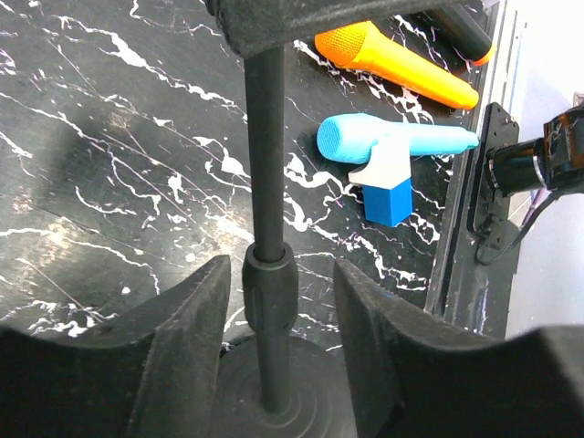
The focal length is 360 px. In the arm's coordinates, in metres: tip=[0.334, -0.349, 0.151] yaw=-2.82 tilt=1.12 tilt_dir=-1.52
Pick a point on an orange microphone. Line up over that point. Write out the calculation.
Orange microphone: at (356, 46)
Going straight down, the gripper lands at: (280, 265)
Gap right in the picture ~ 0.124 m
Gap up in the picture ~ 0.205 m
Picture right, in the arm's axes = (cos(yaw), sin(yaw)) = (cos(-2.82), sin(-2.82)) = (-0.949, -0.316)
Picture up, in the arm's axes = (-sin(yaw), cos(yaw)) = (0.316, -0.949)
Move = gap right * picture right + gap up * picture up = 0.124 * (-0.949, -0.316) + 0.205 * (0.316, -0.949) = (-0.053, -0.234) m
New position = tip + move = (0.334, -0.349) + (-0.053, -0.234) = (0.281, -0.583) m
Distance to move = sqrt((-0.053)**2 + (-0.234)**2) = 0.240 m
Lined up to begin with (within 0.02 m)? 0.240 >= 0.02, so no
